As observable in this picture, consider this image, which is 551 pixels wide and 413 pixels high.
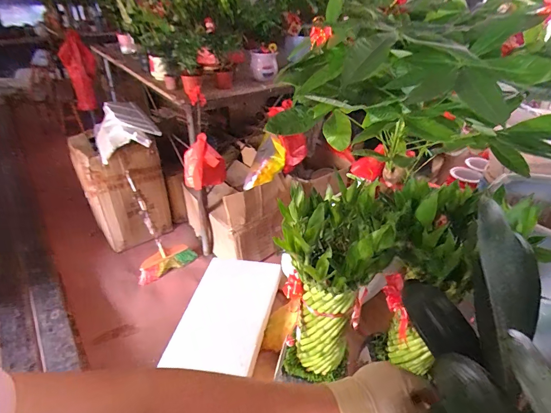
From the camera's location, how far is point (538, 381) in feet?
0.783

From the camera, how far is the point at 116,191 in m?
2.073

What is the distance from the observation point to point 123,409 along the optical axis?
0.291m

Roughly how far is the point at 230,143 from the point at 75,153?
88.5 cm

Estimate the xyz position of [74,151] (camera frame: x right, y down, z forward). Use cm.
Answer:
(-113.9, -31.4, 193.9)

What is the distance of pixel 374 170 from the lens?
732 mm

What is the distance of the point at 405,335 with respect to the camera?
21.43 inches

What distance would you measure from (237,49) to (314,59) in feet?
3.762

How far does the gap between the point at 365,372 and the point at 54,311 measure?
1.844 m

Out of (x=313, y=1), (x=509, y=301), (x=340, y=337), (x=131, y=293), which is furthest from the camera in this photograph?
(x=131, y=293)

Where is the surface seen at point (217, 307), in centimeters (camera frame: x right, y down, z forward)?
(-14.5, 25.5, 86.1)

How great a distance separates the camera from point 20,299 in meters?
1.777

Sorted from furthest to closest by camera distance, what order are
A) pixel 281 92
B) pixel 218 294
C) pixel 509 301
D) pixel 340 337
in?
pixel 281 92 → pixel 218 294 → pixel 340 337 → pixel 509 301

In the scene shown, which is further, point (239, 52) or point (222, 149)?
point (222, 149)

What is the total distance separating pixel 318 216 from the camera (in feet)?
1.398

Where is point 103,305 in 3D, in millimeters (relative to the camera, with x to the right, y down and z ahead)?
(-1021, 588, 2036)

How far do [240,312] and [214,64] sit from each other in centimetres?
130.1

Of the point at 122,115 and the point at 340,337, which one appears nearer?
the point at 340,337

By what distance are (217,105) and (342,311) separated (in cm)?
149.3

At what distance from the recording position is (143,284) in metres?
2.020

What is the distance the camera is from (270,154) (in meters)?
1.854

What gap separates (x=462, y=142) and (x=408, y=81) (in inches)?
6.92

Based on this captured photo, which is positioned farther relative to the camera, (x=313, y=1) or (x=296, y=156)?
(x=296, y=156)
